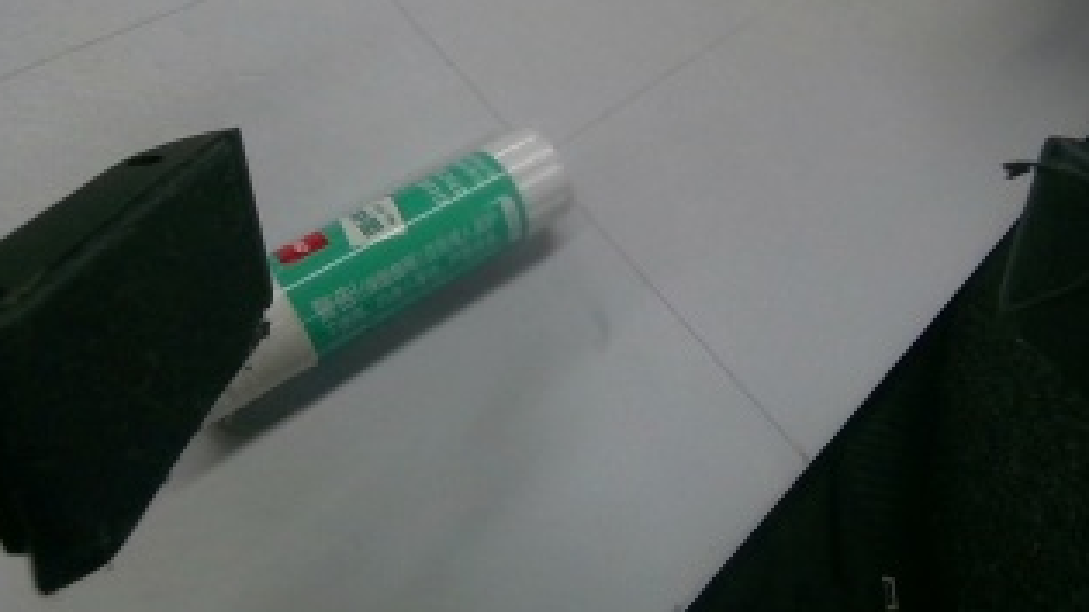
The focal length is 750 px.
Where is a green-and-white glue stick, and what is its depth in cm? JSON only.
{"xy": [361, 267], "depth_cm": 15.9}
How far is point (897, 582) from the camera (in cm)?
24.3
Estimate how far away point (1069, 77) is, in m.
0.29
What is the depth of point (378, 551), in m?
0.15
